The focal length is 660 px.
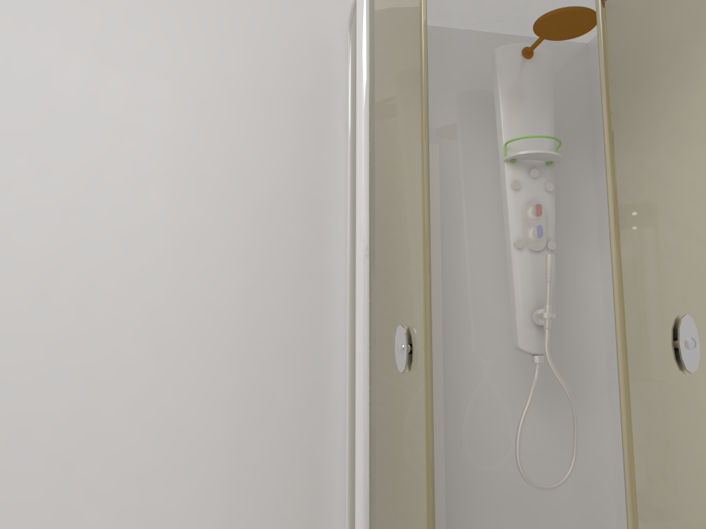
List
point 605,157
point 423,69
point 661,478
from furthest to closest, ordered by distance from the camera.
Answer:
point 423,69 → point 605,157 → point 661,478

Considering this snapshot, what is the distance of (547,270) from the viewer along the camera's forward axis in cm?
186

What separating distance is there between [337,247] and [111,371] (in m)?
0.76

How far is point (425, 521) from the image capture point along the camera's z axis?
4.60 feet

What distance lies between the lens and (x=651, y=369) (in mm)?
1235

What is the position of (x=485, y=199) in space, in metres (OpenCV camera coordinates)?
(0.43, -0.21, 2.16)

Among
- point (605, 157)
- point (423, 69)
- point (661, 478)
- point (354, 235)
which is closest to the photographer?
point (661, 478)

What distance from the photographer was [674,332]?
124 centimetres

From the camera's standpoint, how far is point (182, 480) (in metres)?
1.85

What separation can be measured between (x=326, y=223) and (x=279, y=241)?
160mm

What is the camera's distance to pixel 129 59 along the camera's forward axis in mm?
2020

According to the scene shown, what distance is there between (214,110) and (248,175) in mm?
231

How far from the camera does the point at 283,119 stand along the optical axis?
2090 mm

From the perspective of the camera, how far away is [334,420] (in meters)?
1.97

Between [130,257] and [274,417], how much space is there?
2.07ft

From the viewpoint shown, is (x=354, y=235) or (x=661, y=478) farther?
(x=354, y=235)

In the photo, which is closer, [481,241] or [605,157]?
[605,157]

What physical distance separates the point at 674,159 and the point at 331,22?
127 centimetres

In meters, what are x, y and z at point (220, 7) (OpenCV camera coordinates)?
(-0.42, -0.82, 2.11)

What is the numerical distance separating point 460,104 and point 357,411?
3.66 ft

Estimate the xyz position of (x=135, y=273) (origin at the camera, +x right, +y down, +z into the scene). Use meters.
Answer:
(-0.63, 0.02, 1.92)

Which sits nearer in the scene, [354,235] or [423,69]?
[423,69]

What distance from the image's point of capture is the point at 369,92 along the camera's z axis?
1758 millimetres
